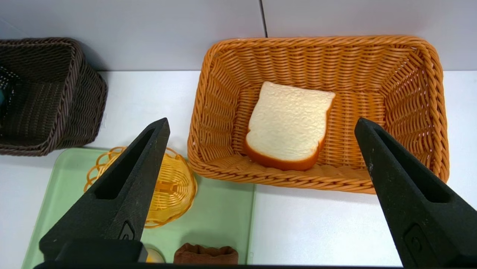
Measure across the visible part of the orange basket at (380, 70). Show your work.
True span ≈ 29.7 cm
Edge pixels: (192, 118), (445, 113)
Span in pixels = √((445 - 192)² + (118 - 113)²) = 253 px
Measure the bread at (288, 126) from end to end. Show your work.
True span ≈ 10.1 cm
Edge pixels: (250, 117), (325, 135)
Span in pixels = √((325 - 250)² + (135 - 117)²) = 77 px
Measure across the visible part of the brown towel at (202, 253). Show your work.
True span ≈ 8.7 cm
Edge pixels: (175, 253), (238, 254)
Span in pixels = √((238 - 175)² + (254 - 253)²) = 63 px
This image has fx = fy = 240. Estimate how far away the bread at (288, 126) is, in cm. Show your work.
Distance from the camera = focal length · true span / span in pixels = 240 · 10.1 / 77 = 31.5 cm
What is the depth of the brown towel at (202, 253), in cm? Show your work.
Distance from the camera = focal length · true span / span in pixels = 240 · 8.7 / 63 = 33.1 cm
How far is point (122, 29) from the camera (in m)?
0.361
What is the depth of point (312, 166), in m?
0.332
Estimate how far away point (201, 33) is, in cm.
34.7
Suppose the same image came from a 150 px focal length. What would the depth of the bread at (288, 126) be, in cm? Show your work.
Distance from the camera = focal length · true span / span in pixels = 150 · 10.1 / 77 = 19.7 cm
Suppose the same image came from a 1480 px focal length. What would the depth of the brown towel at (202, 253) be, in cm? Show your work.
Distance from the camera = focal length · true span / span in pixels = 1480 · 8.7 / 63 = 204.4 cm
